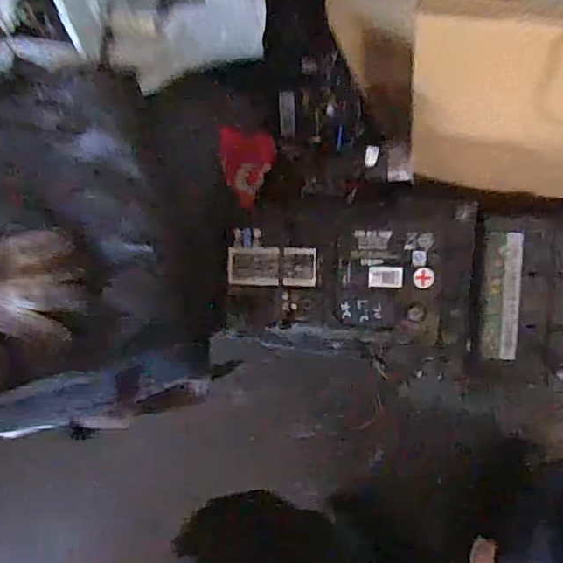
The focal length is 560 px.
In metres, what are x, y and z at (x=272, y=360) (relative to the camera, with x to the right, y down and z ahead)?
(-0.017, 0.153, 1.078)

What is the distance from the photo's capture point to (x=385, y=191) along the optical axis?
0.87 m

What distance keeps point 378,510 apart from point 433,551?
0.12 m

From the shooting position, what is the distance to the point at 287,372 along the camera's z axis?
1.08 metres

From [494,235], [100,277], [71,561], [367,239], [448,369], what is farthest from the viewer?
[71,561]

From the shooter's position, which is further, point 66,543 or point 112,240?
point 66,543

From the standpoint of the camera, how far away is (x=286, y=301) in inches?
27.11

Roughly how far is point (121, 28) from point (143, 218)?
195 mm

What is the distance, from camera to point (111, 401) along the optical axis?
1.930ft

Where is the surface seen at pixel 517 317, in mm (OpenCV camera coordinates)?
(358, 55, 826)

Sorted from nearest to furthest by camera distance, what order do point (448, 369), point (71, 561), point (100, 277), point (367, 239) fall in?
point (100, 277) → point (367, 239) → point (448, 369) → point (71, 561)

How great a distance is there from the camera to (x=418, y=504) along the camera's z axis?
1009 mm

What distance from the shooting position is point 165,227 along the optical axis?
65.4 centimetres

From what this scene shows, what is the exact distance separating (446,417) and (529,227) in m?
0.38

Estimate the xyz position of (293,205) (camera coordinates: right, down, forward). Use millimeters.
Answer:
(19, -116, 855)

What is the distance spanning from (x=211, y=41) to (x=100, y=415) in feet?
1.39

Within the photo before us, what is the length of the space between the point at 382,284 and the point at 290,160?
0.27 meters

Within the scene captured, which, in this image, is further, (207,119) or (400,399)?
(400,399)

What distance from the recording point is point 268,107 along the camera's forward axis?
2.582ft

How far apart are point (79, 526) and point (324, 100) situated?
4.497 ft

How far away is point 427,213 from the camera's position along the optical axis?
0.86m

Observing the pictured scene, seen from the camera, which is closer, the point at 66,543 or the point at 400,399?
the point at 400,399

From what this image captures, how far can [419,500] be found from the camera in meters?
1.01
